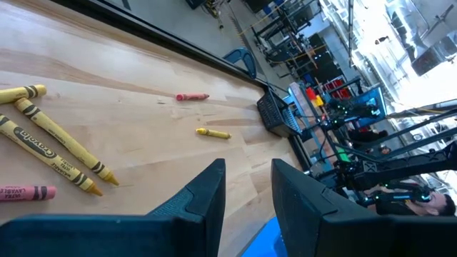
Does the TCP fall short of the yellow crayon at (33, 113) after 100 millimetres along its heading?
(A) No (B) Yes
A
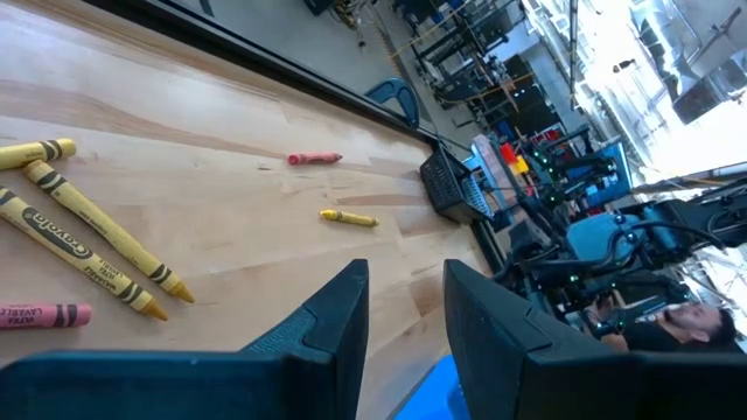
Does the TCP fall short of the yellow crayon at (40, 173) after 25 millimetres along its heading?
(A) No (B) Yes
B
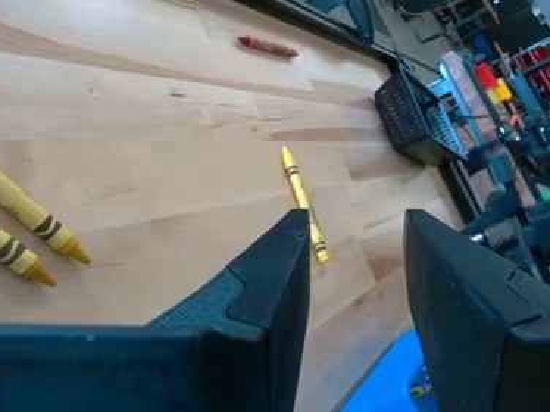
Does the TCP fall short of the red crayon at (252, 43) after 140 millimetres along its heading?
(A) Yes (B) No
A
